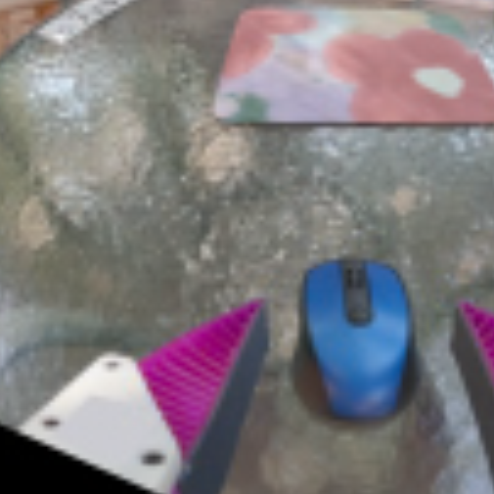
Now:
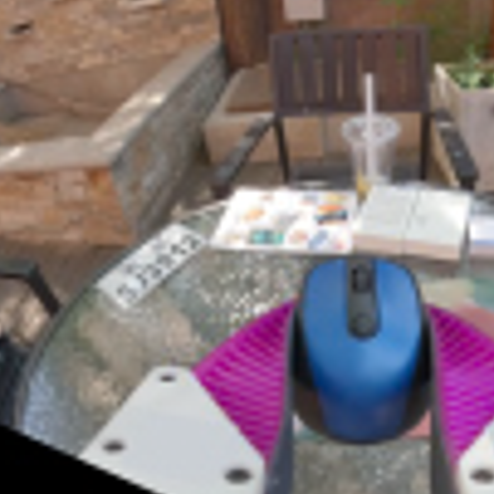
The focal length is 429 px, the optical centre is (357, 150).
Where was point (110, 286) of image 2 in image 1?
[46, 30]
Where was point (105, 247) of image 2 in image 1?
hidden
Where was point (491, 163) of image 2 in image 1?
hidden
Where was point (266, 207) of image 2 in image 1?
out of view
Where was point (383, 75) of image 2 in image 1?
out of view
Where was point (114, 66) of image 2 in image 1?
out of view
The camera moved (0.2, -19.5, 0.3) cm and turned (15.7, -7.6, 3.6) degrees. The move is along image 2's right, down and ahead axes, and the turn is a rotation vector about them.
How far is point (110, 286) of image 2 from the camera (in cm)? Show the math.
Match in image 1: (46, 30)
Lens distortion: too large to triangulate
Depth by eye ≈ 50.8 cm
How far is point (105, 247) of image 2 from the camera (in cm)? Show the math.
Match in image 1: hidden, so can't triangulate
Depth by eye ≈ 168.4 cm
